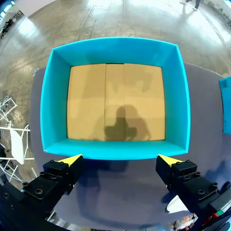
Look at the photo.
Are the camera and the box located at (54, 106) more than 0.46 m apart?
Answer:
No
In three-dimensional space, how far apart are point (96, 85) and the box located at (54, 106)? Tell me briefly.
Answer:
Approximately 0.159 m.
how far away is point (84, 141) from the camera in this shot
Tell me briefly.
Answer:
About 0.316 m from the camera.
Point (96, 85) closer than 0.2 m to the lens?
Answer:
No
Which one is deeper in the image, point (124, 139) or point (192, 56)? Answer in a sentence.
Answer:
Point (192, 56) is the more distant one.
